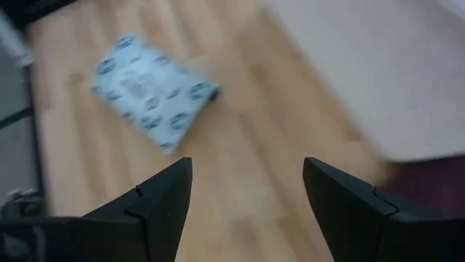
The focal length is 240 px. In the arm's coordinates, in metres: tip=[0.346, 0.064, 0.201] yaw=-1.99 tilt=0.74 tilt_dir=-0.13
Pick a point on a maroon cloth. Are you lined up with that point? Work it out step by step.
Maroon cloth: at (429, 181)
Going straight down, the gripper lands at: (279, 200)
Error right in the picture ≈ 0.146 m
Error up in the picture ≈ 0.012 m
Picture right, in the arm's axes = (cos(yaw), sin(yaw)) = (cos(-1.99), sin(-1.99)) = (-0.407, -0.913)
Picture up, in the arm's axes = (-sin(yaw), cos(yaw)) = (0.913, -0.407)
Move = error right × picture right + error up × picture up = 0.146 × (-0.407, -0.913) + 0.012 × (0.913, -0.407) = (-0.048, -0.138) m
Target = tip + move = (0.346, 0.064) + (-0.048, -0.138) = (0.298, -0.074) m
Distance to move = √((-0.048)² + (-0.138)²) = 0.146 m
Lined up (within 0.02 m)? 0.146 ≥ 0.02, so no
